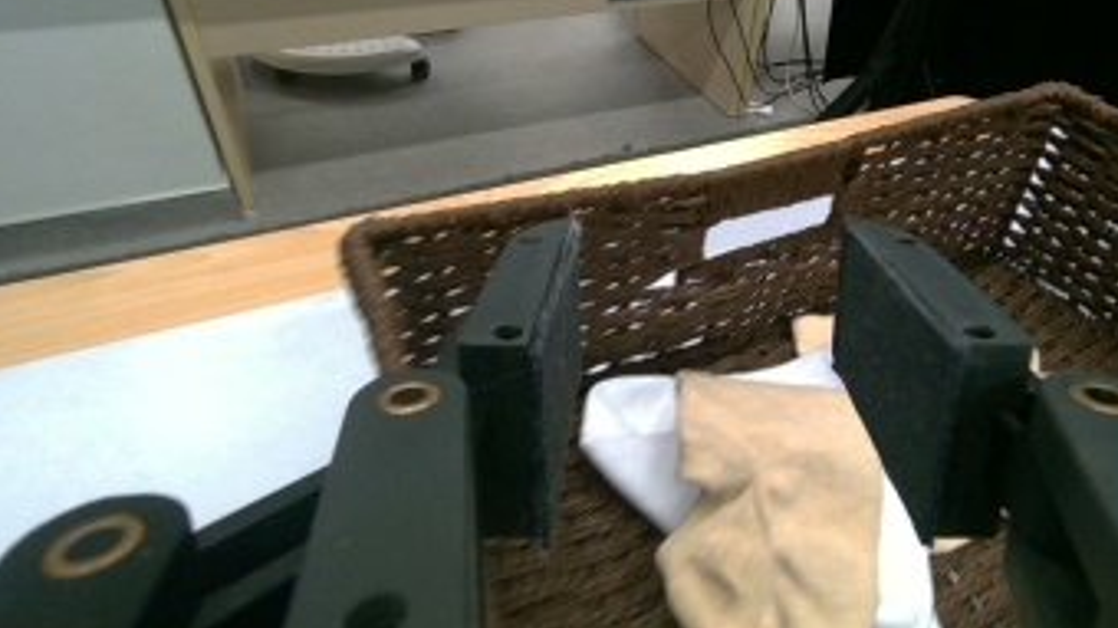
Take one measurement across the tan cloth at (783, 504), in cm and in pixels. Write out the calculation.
True span ≈ 6.9 cm
Opposite edges: (697, 501), (878, 508)
Apparent span = sqrt((878 - 697)^2 + (508 - 501)^2) = 181 px
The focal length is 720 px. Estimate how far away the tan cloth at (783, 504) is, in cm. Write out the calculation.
Distance from the camera = focal length * true span / apparent span = 720 * 6.9 / 181 = 27.4 cm
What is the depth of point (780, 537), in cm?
25.5
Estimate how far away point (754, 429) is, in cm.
27.7
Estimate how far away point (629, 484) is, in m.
0.291
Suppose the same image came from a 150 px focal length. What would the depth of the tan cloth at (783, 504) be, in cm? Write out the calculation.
Distance from the camera = focal length * true span / apparent span = 150 * 6.9 / 181 = 5.7 cm
